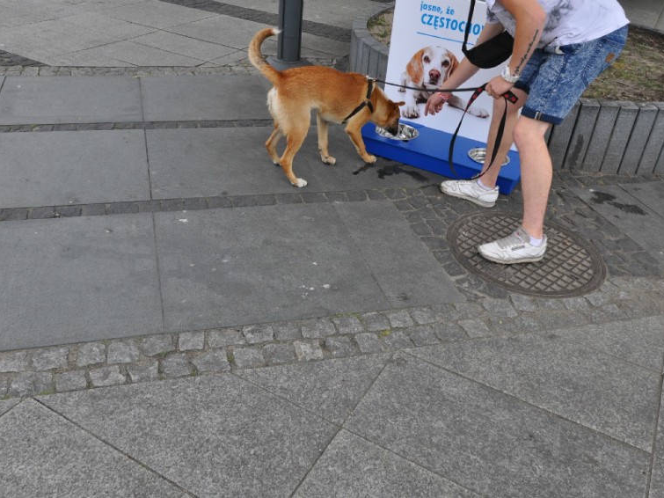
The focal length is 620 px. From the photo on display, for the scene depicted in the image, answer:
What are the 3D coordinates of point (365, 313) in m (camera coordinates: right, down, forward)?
(0.20, 0.38, 3.62)

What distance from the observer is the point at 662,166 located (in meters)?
5.67

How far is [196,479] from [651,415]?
222 cm

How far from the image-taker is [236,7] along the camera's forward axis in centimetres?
962

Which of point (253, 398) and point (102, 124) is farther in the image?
point (102, 124)

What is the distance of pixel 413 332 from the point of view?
3.53m

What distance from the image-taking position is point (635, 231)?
4759 mm

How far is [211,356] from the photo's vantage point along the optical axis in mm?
3198

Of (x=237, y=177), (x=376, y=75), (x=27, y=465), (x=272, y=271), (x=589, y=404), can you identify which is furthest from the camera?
(x=376, y=75)

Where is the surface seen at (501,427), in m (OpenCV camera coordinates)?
(0.81, 0.85, 2.94)

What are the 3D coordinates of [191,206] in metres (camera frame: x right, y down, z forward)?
(-1.03, -0.31, 4.46)

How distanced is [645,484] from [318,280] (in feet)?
6.61

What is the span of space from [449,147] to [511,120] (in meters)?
0.54

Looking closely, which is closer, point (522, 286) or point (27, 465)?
point (27, 465)

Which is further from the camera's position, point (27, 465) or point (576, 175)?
point (576, 175)

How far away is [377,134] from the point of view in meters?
5.50

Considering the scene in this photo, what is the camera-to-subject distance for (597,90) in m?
6.11

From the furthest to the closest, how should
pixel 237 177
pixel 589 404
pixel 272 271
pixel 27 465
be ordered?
pixel 237 177 → pixel 272 271 → pixel 589 404 → pixel 27 465

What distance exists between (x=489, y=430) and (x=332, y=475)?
2.63 ft

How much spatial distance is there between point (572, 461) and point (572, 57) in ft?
7.94

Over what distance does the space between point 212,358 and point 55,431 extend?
2.67 feet

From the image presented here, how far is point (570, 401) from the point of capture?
10.3ft

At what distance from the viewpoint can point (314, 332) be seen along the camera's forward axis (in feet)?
11.3
